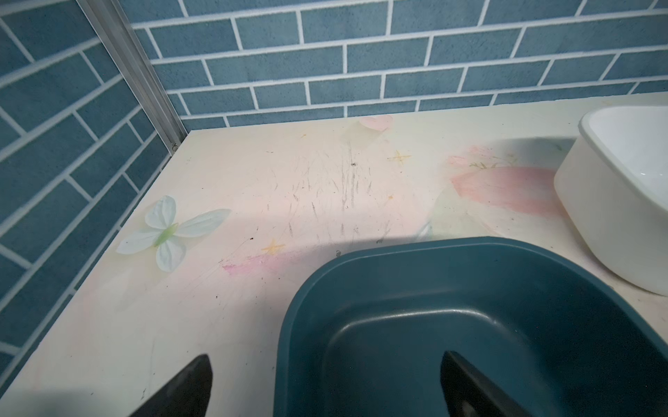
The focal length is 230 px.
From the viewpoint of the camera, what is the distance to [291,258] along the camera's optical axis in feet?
0.732

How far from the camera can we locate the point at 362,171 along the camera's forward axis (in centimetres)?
29.8

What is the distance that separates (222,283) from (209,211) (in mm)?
103

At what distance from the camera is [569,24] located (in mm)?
323

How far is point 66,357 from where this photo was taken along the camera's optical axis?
7.23 inches

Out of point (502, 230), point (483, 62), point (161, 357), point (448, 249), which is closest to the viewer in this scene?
point (448, 249)

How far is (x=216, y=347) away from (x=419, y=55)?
0.435 m

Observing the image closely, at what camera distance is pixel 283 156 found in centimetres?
33.6

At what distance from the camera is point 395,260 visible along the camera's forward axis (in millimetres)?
141

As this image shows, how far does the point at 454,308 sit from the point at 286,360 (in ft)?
0.432

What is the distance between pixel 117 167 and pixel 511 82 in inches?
24.15

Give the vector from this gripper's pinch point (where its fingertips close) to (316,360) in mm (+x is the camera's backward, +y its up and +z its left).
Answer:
(-59, -31, 5)

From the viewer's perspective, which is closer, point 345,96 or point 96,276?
point 96,276

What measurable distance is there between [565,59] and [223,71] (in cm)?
52.3

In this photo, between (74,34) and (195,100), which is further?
(195,100)

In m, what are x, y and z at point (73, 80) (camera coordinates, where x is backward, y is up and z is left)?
(-0.289, 0.171, 0.310)

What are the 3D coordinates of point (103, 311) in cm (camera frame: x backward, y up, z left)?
(-20.6, -6.9, 19.6)

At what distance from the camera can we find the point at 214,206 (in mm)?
282

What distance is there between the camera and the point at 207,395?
8.7 cm

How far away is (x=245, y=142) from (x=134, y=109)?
178 mm

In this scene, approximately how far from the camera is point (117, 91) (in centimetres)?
34.1

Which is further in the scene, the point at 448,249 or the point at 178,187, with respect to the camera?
the point at 178,187

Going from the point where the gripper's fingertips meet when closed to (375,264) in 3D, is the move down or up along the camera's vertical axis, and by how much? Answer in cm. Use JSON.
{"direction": "up", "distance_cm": 2.9}

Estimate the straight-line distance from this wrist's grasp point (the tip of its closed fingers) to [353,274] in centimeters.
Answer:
5.7

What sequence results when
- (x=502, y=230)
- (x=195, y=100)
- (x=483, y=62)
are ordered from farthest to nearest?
(x=195, y=100) > (x=483, y=62) > (x=502, y=230)

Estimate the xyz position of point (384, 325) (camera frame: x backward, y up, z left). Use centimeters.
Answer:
(-17.1, -6.7, -4.4)

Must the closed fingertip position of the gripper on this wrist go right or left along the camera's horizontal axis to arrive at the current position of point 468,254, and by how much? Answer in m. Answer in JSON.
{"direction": "right", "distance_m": 0.087}
